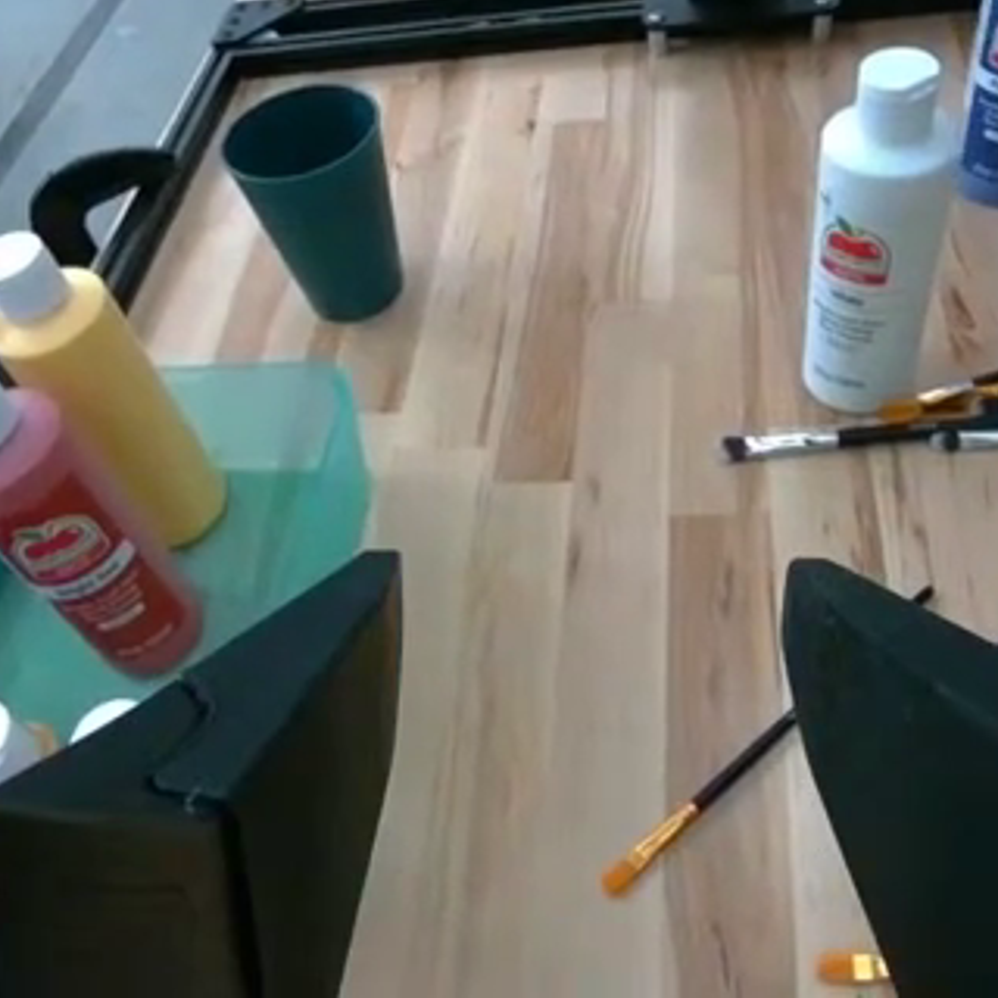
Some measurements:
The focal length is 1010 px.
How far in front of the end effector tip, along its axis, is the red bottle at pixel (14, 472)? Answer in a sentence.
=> The approach-axis offset between the TCP and the red bottle at pixel (14, 472) is 21cm.
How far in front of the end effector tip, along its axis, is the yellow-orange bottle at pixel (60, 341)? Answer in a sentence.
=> The approach-axis offset between the TCP and the yellow-orange bottle at pixel (60, 341) is 27cm.
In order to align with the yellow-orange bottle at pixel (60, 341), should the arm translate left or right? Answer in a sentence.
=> Compared with the jaws, the yellow-orange bottle at pixel (60, 341) is off to the left.
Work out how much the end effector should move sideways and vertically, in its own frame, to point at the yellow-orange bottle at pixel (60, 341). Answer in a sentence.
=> The alignment correction needed for the yellow-orange bottle at pixel (60, 341) in the tool frame is 18cm to the left and 4cm down.
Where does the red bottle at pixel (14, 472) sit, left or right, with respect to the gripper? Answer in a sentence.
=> Relative to my fingers, the red bottle at pixel (14, 472) is on my left.
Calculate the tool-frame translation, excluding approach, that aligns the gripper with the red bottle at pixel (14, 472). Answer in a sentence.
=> To center the red bottle at pixel (14, 472) on the tool axis, the gripper moves 17cm to the left and 7cm down.
